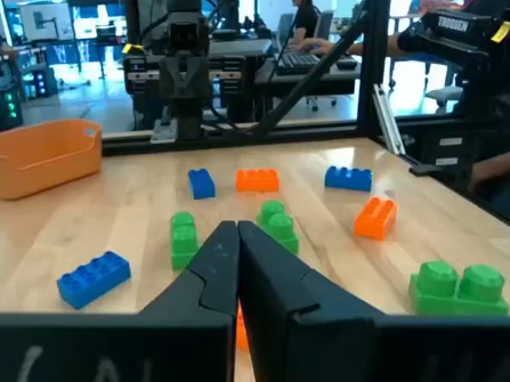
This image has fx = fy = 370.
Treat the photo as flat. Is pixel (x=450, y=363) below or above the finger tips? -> below
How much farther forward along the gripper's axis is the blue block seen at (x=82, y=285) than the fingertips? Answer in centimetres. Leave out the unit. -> 18.9
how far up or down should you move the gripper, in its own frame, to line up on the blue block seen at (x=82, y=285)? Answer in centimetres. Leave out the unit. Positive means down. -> 15.2
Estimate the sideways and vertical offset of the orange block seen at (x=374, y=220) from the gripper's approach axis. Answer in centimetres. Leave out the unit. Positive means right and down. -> [18.1, 12.6]
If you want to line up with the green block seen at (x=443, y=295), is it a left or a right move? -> right
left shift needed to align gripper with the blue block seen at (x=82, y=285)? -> yes
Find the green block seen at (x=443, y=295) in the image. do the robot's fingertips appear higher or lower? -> higher
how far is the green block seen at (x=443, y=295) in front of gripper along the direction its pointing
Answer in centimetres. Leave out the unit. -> 15.2
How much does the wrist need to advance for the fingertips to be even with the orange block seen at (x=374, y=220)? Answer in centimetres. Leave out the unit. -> 27.3
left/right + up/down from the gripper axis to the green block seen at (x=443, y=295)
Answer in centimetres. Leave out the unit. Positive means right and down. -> [18.5, 13.4]
